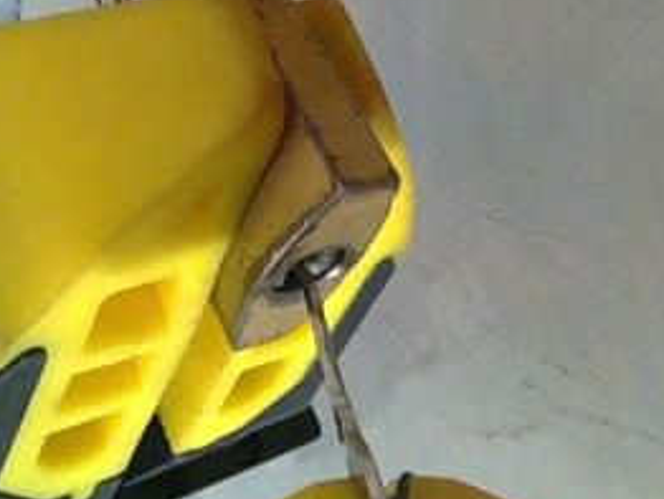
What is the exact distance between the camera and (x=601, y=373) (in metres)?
0.19

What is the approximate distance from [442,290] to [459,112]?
4.1cm

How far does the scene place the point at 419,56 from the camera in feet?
0.76

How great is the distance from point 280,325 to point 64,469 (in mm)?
32

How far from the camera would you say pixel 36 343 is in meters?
0.10

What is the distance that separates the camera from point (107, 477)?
0.13 m

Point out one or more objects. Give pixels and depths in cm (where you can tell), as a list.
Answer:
- padlock (328, 183): 9.2 cm
- key (345, 416)

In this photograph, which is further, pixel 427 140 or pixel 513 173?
pixel 427 140

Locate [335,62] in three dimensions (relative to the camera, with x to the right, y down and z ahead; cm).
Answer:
(0.0, -1.9, 10.0)

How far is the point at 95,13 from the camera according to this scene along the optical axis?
3.76 inches

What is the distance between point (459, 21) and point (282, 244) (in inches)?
5.33

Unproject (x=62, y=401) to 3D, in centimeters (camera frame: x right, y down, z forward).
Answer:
(-2.9, 1.6, 10.9)

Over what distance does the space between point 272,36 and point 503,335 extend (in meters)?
0.13

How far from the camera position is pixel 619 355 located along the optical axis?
18.4cm

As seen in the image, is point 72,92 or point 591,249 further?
point 591,249

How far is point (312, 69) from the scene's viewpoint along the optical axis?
96 millimetres

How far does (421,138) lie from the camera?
0.23m

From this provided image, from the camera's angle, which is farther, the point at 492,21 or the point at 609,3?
the point at 492,21
